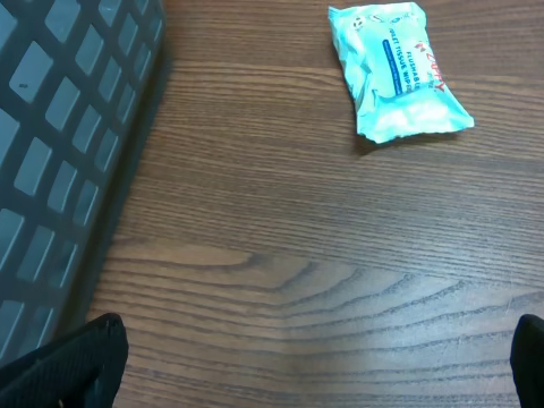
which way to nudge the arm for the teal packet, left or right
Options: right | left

right

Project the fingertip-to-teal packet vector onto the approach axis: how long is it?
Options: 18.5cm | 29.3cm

18.5cm

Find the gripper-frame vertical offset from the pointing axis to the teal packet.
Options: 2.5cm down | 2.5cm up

2.5cm up

